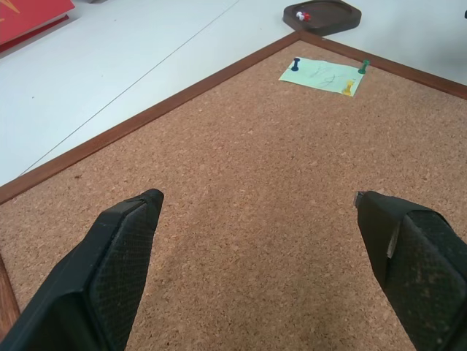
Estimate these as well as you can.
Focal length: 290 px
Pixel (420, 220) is 106 millimetres above the table.
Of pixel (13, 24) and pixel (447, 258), pixel (13, 24) is lower.
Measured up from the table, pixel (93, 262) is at 116 millimetres.
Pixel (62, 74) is 0 millimetres above the table.
